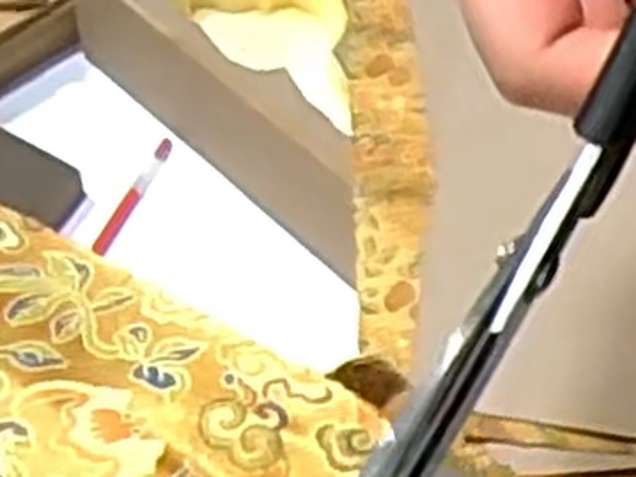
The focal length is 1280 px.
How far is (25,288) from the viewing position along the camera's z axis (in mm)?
241

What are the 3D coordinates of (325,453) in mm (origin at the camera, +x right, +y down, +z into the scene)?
(1, 37, 221)

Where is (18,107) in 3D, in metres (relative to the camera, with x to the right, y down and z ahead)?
(-0.184, -0.081, 0.777)

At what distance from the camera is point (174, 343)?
0.237 metres

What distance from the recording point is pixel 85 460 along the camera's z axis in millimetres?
215

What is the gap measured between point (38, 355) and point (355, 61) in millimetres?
479

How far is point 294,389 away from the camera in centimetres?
22.8

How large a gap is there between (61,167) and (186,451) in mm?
536

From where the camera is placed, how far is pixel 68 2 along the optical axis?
761 millimetres

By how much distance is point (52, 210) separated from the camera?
2.430ft

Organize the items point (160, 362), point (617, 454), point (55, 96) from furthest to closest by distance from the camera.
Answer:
point (55, 96), point (617, 454), point (160, 362)

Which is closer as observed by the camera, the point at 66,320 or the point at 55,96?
the point at 66,320

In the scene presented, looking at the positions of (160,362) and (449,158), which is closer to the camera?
(160,362)

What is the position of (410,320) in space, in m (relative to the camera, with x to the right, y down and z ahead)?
(0.043, 0.039, 0.612)

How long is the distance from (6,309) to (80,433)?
3.1 centimetres

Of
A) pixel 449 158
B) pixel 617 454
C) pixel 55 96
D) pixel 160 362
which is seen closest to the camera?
pixel 160 362

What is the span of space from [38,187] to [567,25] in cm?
50.8

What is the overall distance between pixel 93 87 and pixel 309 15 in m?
0.144

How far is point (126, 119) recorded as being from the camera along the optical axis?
0.778 meters

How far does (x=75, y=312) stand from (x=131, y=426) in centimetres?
2.8

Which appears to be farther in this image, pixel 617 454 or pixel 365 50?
pixel 365 50

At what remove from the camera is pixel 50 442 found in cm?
21.7

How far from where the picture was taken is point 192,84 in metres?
0.702
